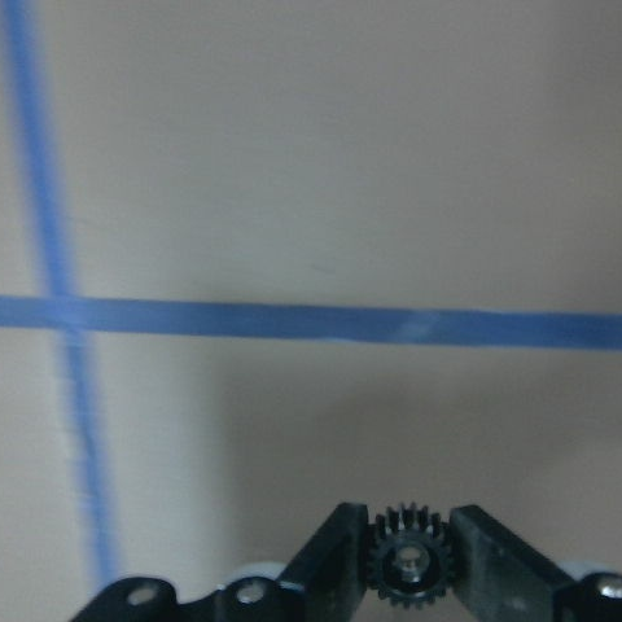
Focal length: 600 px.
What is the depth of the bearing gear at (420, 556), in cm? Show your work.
Real span ≈ 2.0 cm
Opposite edges: (368, 556), (451, 556)
Apparent span = 451 - 368 = 83 px
Distance from the camera = focal length × real span / apparent span = 600 × 2.0 / 83 = 14.5 cm
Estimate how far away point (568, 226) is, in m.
0.182
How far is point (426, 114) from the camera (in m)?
0.178
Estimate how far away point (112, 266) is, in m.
0.195
